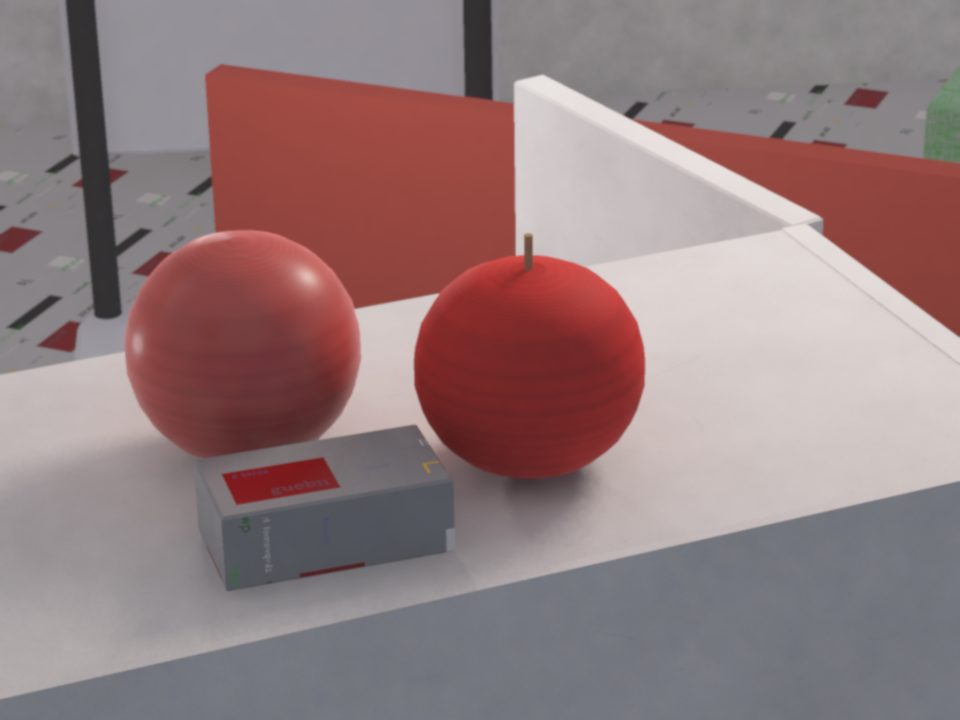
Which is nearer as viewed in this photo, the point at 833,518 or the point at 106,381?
the point at 833,518

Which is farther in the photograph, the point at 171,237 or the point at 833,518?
the point at 171,237

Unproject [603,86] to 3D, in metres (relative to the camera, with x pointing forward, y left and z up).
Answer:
(4.430, -0.214, 0.474)

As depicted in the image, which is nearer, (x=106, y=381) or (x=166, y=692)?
(x=166, y=692)

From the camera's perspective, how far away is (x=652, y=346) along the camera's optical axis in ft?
2.613

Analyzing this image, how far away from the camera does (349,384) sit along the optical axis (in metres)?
0.715

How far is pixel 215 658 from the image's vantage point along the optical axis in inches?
25.41

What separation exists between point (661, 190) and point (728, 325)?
0.472ft

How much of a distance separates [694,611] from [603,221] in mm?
309

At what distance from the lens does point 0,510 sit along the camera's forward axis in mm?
710

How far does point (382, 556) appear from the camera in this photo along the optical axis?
67.9cm

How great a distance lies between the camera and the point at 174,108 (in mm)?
2496

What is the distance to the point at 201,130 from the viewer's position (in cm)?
250.8

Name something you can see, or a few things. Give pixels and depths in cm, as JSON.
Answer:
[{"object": "box", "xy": [324, 506], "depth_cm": 66.7}]

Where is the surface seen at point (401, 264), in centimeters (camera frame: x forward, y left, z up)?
(150.7, 4.6, 5.6)

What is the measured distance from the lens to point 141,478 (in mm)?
725

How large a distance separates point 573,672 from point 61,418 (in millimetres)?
177

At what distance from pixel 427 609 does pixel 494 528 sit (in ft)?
0.136
